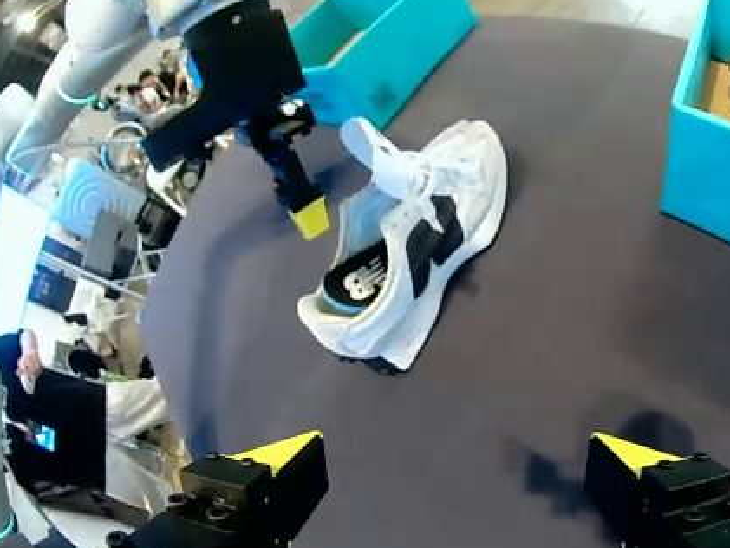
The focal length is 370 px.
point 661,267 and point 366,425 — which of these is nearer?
point 661,267

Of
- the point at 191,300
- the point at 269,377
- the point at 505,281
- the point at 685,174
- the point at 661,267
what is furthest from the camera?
the point at 191,300

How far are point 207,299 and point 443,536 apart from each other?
58.4 cm

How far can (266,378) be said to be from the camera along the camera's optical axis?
489mm

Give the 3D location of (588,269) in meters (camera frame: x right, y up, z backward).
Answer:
(0.202, 0.007, -0.287)

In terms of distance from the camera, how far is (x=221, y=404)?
539 mm

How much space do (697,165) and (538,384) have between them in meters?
0.231

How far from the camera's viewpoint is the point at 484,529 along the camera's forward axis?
25.5 centimetres

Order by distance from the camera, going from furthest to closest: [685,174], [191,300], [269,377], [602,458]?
[191,300] → [269,377] → [685,174] → [602,458]

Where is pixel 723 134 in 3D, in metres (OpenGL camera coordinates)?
(0.220, 0.103, -0.137)

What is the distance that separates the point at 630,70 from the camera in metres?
0.332

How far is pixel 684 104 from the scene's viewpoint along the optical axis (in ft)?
0.516

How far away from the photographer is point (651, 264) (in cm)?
25.2

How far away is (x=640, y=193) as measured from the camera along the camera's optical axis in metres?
0.279

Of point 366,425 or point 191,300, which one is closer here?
point 366,425

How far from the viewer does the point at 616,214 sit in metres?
0.288

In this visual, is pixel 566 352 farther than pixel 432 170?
No

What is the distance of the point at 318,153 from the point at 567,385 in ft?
1.760

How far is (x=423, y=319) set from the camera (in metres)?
0.349

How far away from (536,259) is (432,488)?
0.246 metres

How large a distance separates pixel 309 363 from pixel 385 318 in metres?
0.175

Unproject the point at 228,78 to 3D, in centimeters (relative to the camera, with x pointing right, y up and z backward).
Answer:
(-8.9, 11.6, -18.7)

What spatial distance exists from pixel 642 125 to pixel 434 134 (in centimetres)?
27.2
